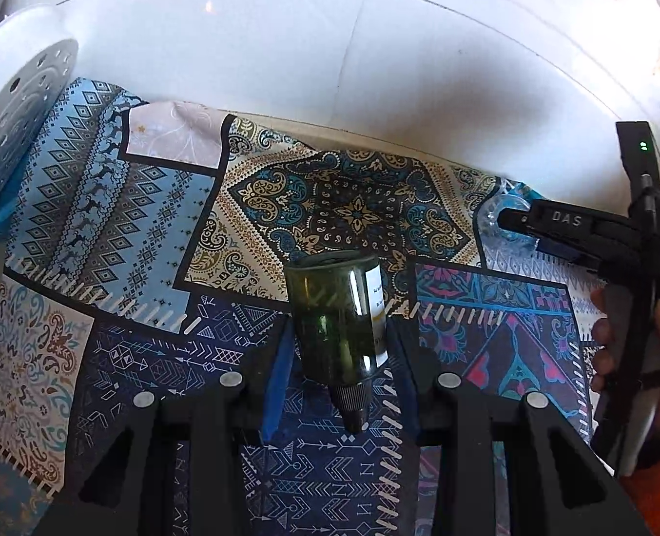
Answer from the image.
What's the distance from my viewpoint to pixel <126, 273>?
17.7 cm
What's the camera depth reading for pixel <282, 471>?
13.9 cm
Depth estimate for pixel <474, 169>, please.
23.6 cm
If I'm looking through this camera, how far away is pixel <383, 481>?
14.4 cm
